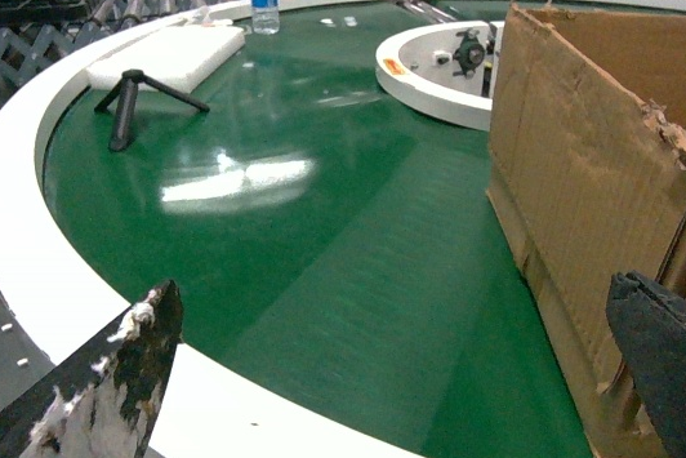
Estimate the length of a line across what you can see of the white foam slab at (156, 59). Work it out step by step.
Physical size ≈ 22.4 cm
Edges: (99, 59), (227, 59)
Apparent size = 227 − 99 = 128 px
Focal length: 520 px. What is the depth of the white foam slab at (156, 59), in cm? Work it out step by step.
Distance from the camera = focal length × physical size / apparent size = 520 × 22.4 / 128 = 91.0 cm
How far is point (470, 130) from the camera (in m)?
0.73
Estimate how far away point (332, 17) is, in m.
1.37
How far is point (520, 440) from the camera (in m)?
0.32
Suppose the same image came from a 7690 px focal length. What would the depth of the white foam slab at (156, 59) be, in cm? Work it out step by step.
Distance from the camera = focal length × physical size / apparent size = 7690 × 22.4 / 128 = 1345.8 cm
